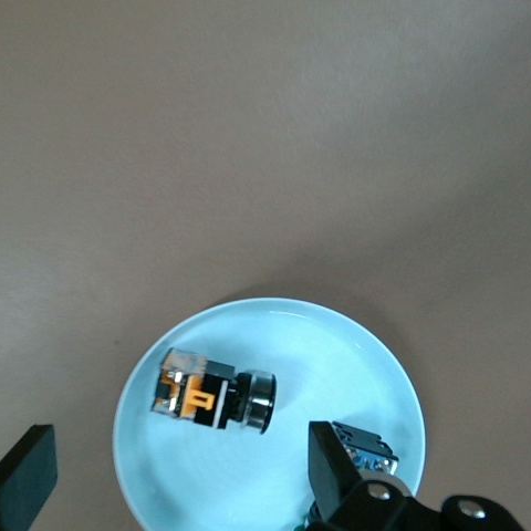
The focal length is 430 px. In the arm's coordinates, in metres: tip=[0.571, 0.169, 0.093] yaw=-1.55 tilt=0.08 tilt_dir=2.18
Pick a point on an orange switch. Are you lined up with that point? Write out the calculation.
Orange switch: at (210, 401)
Spot straight below the gripper: (204, 355)
Error right in the image ≈ 0.005 m
Error up in the image ≈ -0.019 m
Image right, in the arm's axes = (cos(yaw), sin(yaw)) = (cos(-1.55), sin(-1.55)) = (0.021, -1.000)
Image up, in the arm's axes = (-sin(yaw), cos(yaw)) = (1.000, 0.021)
Move = error right × image right + error up × image up = 0.005 × (0.021, -1.000) + (-0.019) × (1.000, 0.021) = (-0.019, -0.005) m
Goal = tip + move = (0.571, 0.169) + (-0.019, -0.005) = (0.552, 0.164) m
Distance to move = √((-0.019)² + (-0.005)²) = 0.01965 m
Lined up (within 0.02 m)? 0.01965 < 0.02, so yes
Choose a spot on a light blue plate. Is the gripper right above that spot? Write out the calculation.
Light blue plate: at (373, 365)
Spot straight below the gripper: (204, 355)
Error right in the image ≈ 0.102 m
Error up in the image ≈ -0.010 m
Image right, in the arm's axes = (cos(yaw), sin(yaw)) = (cos(-1.55), sin(-1.55)) = (0.021, -1.000)
Image up, in the arm's axes = (-sin(yaw), cos(yaw)) = (1.000, 0.021)
Move = error right × image right + error up × image up = 0.102 × (0.021, -1.000) + (-0.010) × (1.000, 0.021) = (-0.008, -0.102) m
Goal = tip + move = (0.571, 0.169) + (-0.008, -0.102) = (0.563, 0.067) m
Distance to move = √((-0.008)² + (-0.102)²) = 0.102 m
Lined up (within 0.02 m)? 0.102 ≥ 0.02, so no
